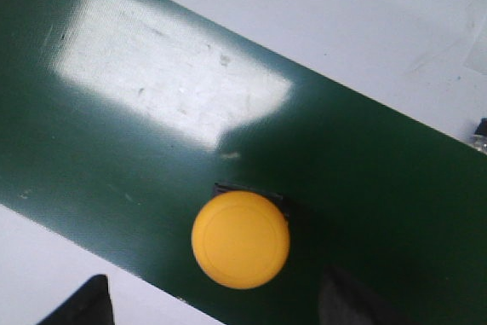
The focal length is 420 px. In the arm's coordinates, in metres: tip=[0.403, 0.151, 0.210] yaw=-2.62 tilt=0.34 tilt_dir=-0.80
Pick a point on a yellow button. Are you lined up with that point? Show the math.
Yellow button: pixel (240, 232)
Where the gripper would land: (229, 277)
Offset right in the picture: about 0.005 m
Offset up in the picture: about 0.016 m
Picture right, in the arm's axes = (cos(yaw), sin(yaw)) = (cos(-2.62), sin(-2.62)) = (-0.867, -0.498)
Picture up, in the arm's axes = (-sin(yaw), cos(yaw)) = (0.498, -0.867)
Move = offset right * picture right + offset up * picture up = 0.005 * (-0.867, -0.498) + 0.016 * (0.498, -0.867) = (0.004, -0.016) m
Goal = tip + move = (0.403, 0.151) + (0.004, -0.016) = (0.407, 0.135) m
Distance to move = sqrt(0.004^2 + (-0.016)^2) = 0.016 m
Lined up (within 0.02 m)? 0.016 < 0.02, so yes
